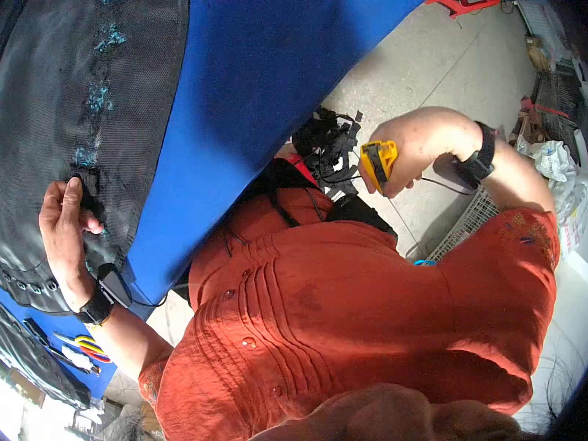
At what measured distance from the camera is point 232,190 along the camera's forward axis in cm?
26.6

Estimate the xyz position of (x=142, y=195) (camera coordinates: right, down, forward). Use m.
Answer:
(-0.176, -0.029, 0.220)

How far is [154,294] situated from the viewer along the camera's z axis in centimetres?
29.8

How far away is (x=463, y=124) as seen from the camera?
16.5cm

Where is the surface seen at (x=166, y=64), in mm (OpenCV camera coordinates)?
(-132, -166, 168)

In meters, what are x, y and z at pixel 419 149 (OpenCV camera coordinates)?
(0.131, -0.071, 0.199)

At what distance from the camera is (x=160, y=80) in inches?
6.84

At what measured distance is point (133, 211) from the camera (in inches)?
8.83

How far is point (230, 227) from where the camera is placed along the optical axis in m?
0.328

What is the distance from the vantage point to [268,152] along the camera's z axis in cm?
25.6

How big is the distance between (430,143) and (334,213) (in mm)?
211

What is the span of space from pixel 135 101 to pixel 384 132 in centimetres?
28.0

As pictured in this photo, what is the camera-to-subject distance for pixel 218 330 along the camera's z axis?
18.7 centimetres

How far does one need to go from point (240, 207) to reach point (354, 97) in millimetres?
882

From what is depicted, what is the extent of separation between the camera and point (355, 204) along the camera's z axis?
42.1cm
